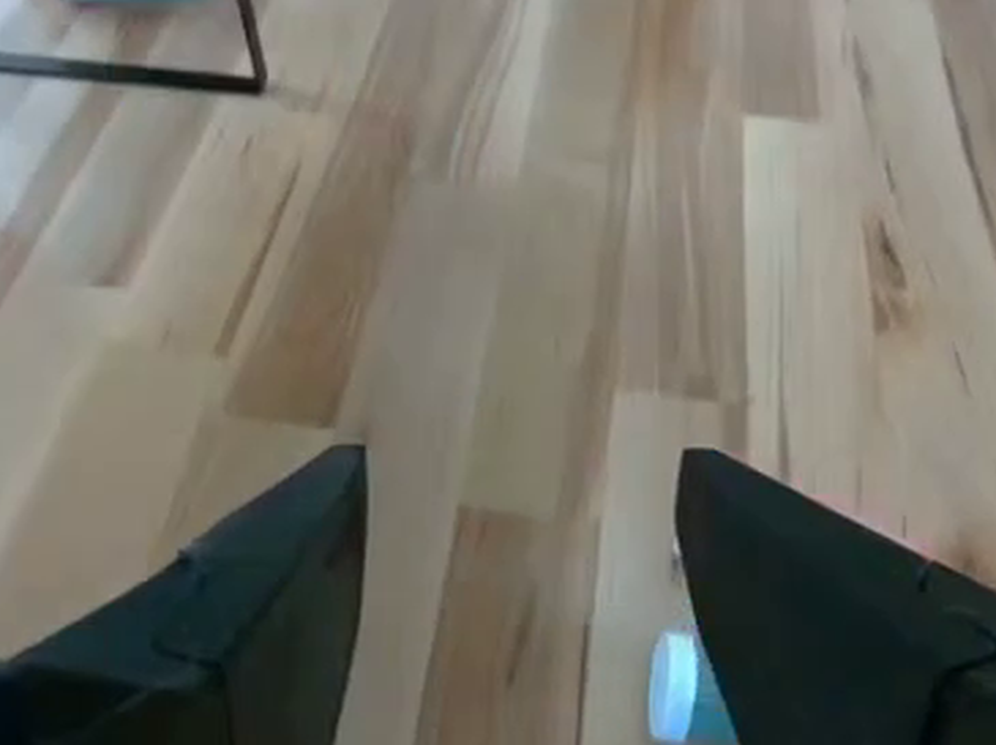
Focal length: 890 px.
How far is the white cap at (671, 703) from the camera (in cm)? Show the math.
Actual span ≈ 2.8 cm
Opposite edges: (668, 743), (678, 632)
Span in pixels = sqrt((678 - 668)^2 + (743 - 632)^2) = 111 px
Depth = focal length * actual span / span in pixels = 890 * 2.8 / 111 = 22.5 cm
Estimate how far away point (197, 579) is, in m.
0.07
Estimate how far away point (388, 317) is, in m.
0.31
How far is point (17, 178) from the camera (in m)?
0.35
